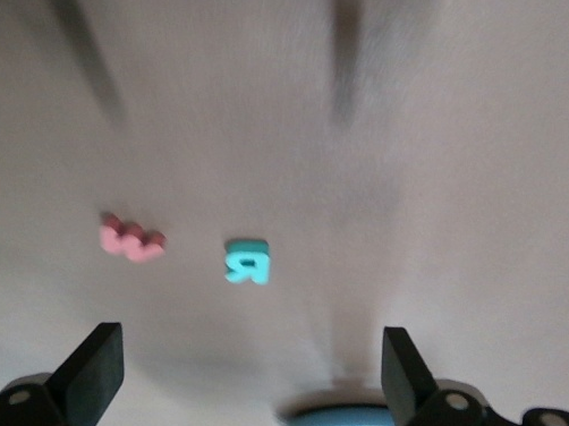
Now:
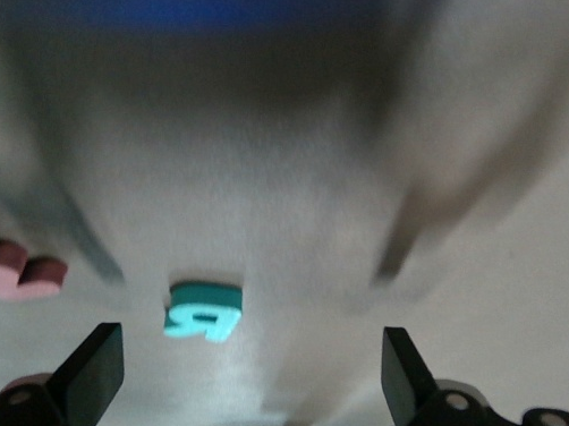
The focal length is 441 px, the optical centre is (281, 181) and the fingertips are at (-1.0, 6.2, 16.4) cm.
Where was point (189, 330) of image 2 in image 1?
[241, 274]
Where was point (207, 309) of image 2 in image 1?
[247, 256]
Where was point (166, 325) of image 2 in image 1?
[226, 272]
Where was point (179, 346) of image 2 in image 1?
[240, 291]
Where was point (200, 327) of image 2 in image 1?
[247, 272]
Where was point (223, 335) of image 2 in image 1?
[264, 277]
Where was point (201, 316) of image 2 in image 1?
[245, 262]
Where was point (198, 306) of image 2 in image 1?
[241, 254]
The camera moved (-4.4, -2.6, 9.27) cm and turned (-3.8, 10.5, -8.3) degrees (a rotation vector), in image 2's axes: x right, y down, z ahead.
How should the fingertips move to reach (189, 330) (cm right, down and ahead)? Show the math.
In image 1: (241, 274)
Lens distortion: small
Without the rotation = (241, 274) rotated by (3.8, -10.5, 8.3) degrees = (147, 234)
Parallax in y = 234 - 330 = -96 px
Pixels from centre = 234 - 181 = 53 px
Depth = (focal length · move down - pixels from centre · move ahead) / parallax = (441 · (-2.6) - 53 · 9.27) / (-96) = (-1146.6 - 491.31) / (-96) = -1637.91 / (-96) = 17.1 cm
Right of the camera = (x - centre x) · depth / focal length = (189 - 281) · 17.1 / 441 = -3.6 cm
Down from the camera = (y - centre y) · depth / focal length = (330 - 181) · 17.1 / 441 = 5.8 cm
Offset = (right, down, depth) - fingertips = (-3.6, 5.8, 17.1) - (-1.0, 6.2, 16.4) = (-2.6, -0.4, 0.7) cm
Would closing now pinch that exact spot? maybe
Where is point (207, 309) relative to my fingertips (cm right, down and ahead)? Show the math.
In image 1: (247, 256)
Lens distortion: small
Without the rotation = (247, 256) rotated by (3.8, -10.5, 8.3) degrees = (156, 216)
Parallax in y = 216 - 309 = -93 px
Pixels from centre = 216 - 181 = 35 px
Depth = (focal length · move down - pixels from centre · move ahead) / parallax = (441 · (-2.6) - 35 · 9.27) / (-93) = (-1146.6 - 324.45) / (-93) = -1471.05 / (-93) = 15.8 cm
Right of the camera = (x - centre x) · depth / focal length = (207 - 281) · 15.8 / 441 = -2.7 cm
Down from the camera = (y - centre y) · depth / focal length = (309 - 181) · 15.8 / 441 = 4.6 cm
Offset = (right, down, depth) - fingertips = (-2.7, 4.6, 15.8) - (-1.0, 6.2, 16.4) = (-1.7, -1.6, -0.6) cm
Would closing now pinch that exact spot? maybe
